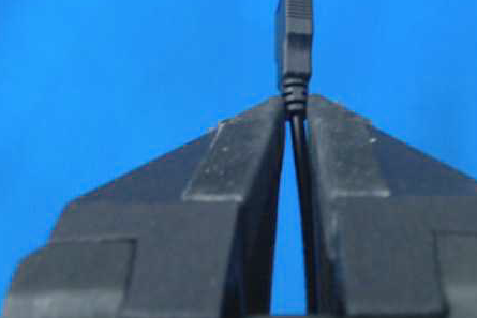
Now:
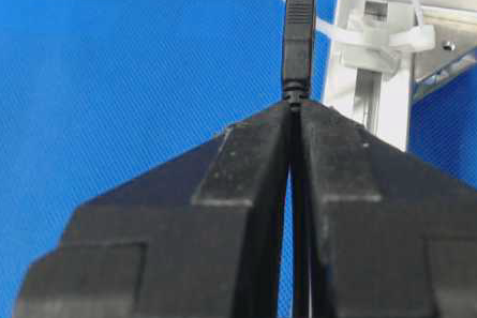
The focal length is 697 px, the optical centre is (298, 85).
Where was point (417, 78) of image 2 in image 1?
out of view
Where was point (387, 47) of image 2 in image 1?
out of view
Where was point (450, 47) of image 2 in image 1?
out of view
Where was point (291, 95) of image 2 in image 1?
moved
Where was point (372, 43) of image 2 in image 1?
out of view
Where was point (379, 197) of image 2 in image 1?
on the gripper
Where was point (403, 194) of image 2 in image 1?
on the gripper
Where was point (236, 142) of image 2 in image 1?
on the gripper
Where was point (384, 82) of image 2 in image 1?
out of view
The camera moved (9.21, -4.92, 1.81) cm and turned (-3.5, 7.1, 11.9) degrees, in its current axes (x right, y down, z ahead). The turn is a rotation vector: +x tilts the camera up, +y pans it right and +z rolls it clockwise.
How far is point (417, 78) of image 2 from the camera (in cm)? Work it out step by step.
Match in image 1: out of view, so can't triangulate
Estimated depth ≈ 22.9 cm
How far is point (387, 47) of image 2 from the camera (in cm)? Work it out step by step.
Match in image 1: out of view, so can't triangulate
Estimated depth ≈ 22.4 cm
